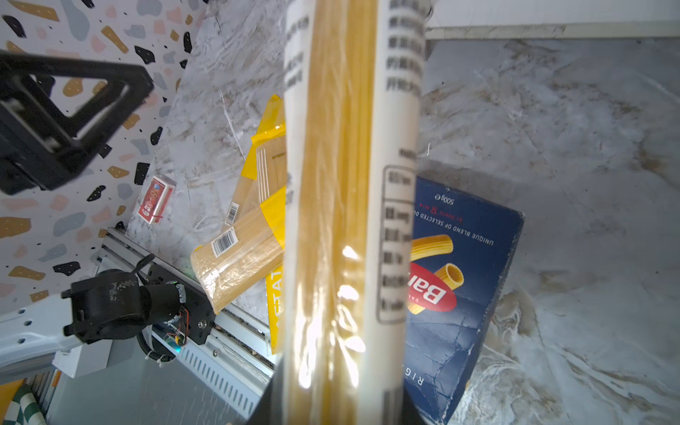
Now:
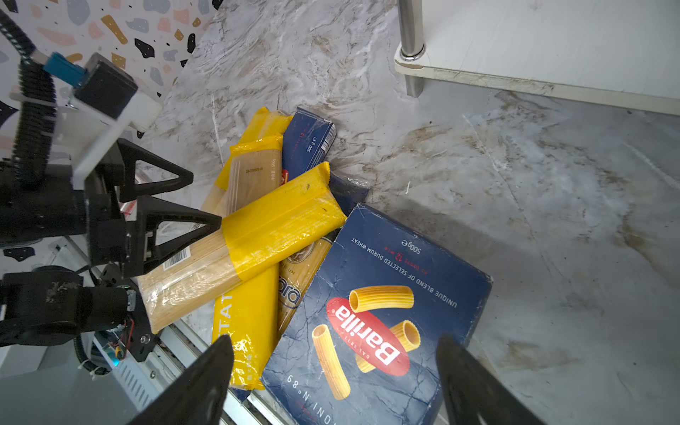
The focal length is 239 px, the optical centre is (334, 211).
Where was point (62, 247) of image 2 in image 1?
[103, 257]
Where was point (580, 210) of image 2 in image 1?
[597, 144]
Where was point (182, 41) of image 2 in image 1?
[179, 42]
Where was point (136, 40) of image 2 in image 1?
[136, 48]
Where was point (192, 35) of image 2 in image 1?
[187, 34]
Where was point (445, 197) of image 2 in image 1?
[465, 152]
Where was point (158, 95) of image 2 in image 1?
[164, 99]
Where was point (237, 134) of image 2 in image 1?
[253, 125]
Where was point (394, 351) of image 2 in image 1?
[441, 291]
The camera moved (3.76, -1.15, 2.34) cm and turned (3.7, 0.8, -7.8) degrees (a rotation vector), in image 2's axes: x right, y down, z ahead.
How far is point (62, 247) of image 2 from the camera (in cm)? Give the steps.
In image 1: (103, 257)
Lens distortion: small
Corrected for the turn = (103, 257) rotated by (-3.7, -0.8, 7.8) degrees = (89, 241)
Shift in x = 89 - 62 = 27 px
Pixels from centre = 89 - 334 = -245 px
Depth = (focal length · move right - pixels from centre · move ahead) / shift = (239 · 3.76 - (-245) · 2.34) / 27 = (898.64 - (-573.3)) / 27 = 1471.94 / 27 = 54.5 cm
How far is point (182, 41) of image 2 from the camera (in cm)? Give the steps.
In image 1: (179, 42)
Lens distortion: small, but non-square pixels can throw off triangulation
Depth by eye ≈ 63.1 cm
